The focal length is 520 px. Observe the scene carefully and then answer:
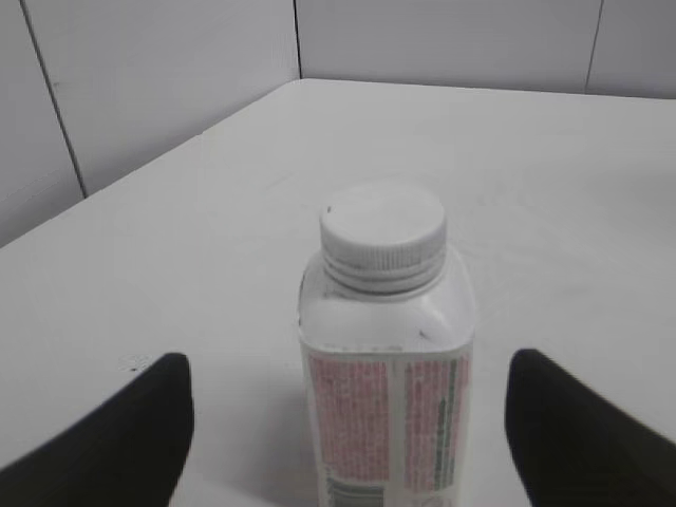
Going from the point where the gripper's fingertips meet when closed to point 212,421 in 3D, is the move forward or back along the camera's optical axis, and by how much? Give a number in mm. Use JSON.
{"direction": "forward", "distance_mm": 136}

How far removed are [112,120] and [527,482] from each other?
0.536 meters

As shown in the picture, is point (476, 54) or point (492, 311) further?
point (476, 54)

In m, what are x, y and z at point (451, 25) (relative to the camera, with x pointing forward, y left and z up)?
(0.701, -0.152, 0.282)

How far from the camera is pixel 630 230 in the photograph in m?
0.375

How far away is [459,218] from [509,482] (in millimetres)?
227

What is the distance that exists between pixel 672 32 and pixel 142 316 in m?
0.650

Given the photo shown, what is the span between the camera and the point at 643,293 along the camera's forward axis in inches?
12.37

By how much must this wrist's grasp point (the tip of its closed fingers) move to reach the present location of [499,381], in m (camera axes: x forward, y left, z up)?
(0.144, -0.079, -0.038)

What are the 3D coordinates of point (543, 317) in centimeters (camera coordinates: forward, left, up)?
(30.2, -11.9, -4.7)

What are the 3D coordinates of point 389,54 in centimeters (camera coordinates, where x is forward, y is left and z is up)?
(75.7, -7.4, 26.4)

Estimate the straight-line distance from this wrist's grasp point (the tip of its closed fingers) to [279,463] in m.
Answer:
0.134

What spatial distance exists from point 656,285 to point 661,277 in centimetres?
1.1

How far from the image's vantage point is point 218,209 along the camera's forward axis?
0.457 meters

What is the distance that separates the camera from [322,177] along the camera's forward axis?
0.497 m

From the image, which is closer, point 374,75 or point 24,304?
point 24,304

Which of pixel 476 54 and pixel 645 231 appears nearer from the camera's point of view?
pixel 645 231

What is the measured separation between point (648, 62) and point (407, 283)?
62.5cm

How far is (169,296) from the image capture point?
1.151 feet

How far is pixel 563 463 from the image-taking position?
0.305 ft

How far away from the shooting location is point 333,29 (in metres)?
0.771

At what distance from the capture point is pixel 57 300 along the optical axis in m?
0.355

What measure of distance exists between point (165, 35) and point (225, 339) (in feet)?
1.344

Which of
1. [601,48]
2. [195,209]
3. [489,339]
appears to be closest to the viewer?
[489,339]

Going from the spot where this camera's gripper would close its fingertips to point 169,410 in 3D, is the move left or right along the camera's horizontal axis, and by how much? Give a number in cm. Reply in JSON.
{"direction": "left", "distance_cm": 3.6}

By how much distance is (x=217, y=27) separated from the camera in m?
0.646

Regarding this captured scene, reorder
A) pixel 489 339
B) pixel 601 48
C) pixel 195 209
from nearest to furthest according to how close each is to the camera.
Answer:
pixel 489 339
pixel 195 209
pixel 601 48
